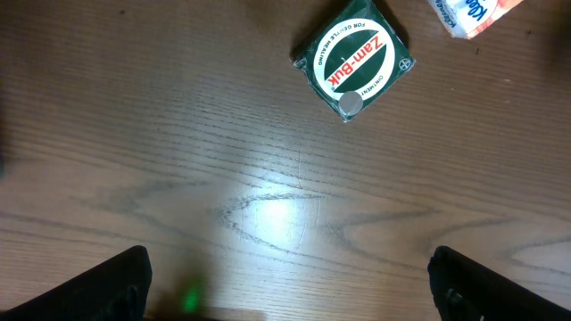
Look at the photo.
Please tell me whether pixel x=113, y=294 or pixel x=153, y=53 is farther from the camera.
pixel x=153, y=53
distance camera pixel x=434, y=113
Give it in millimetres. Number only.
240
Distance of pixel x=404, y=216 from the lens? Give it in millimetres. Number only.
285
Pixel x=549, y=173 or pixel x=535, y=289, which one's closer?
pixel x=549, y=173
